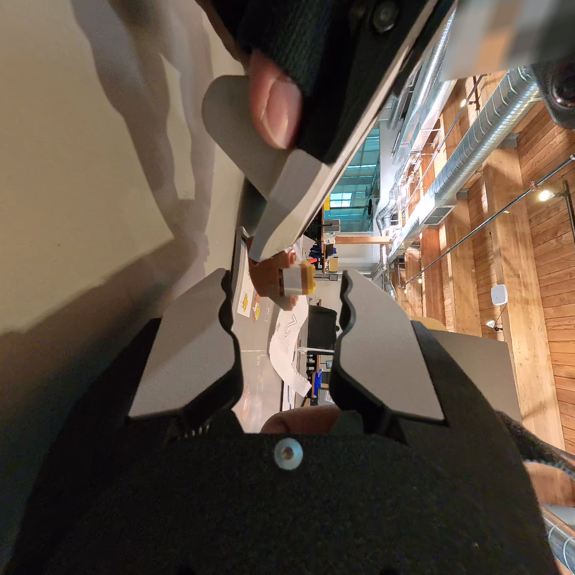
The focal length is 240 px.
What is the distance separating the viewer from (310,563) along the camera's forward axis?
0.037 meters

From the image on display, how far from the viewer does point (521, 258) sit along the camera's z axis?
9.955 ft

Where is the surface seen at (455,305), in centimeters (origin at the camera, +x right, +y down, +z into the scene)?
(290.6, 30.8, 416.9)

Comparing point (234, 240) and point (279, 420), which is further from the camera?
point (234, 240)

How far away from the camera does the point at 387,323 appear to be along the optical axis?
0.089 metres

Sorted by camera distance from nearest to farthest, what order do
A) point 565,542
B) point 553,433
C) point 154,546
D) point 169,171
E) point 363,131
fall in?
point 154,546 → point 363,131 → point 169,171 → point 565,542 → point 553,433

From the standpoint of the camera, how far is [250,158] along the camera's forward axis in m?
0.099

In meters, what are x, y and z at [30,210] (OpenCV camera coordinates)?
(-0.069, -0.021, 0.065)

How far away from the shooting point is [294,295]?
13.4 cm

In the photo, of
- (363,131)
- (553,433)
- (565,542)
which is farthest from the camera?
(553,433)

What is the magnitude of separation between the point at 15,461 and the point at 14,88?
0.313 ft

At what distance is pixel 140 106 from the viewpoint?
101mm

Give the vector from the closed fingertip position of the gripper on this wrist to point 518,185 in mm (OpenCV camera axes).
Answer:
(3013, -1314, 2997)

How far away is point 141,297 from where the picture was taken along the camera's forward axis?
10.4cm

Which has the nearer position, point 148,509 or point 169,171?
point 148,509

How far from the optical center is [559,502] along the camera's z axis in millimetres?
2501

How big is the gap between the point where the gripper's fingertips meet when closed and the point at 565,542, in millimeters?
3212

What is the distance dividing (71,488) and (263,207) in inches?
10.30

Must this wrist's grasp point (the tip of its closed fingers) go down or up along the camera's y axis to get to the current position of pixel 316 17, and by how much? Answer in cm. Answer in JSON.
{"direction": "up", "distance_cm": 6.7}

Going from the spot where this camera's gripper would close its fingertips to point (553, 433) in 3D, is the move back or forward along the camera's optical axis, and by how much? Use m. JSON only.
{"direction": "forward", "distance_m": 2.491}

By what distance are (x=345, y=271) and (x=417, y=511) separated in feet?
0.299

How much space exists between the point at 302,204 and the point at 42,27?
0.289 ft

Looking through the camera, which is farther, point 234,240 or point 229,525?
point 234,240

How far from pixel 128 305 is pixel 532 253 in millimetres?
4305

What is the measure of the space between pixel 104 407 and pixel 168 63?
0.491 feet

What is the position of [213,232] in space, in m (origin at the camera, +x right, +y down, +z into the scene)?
(-0.051, -0.038, 0.165)

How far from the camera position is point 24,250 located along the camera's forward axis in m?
0.064
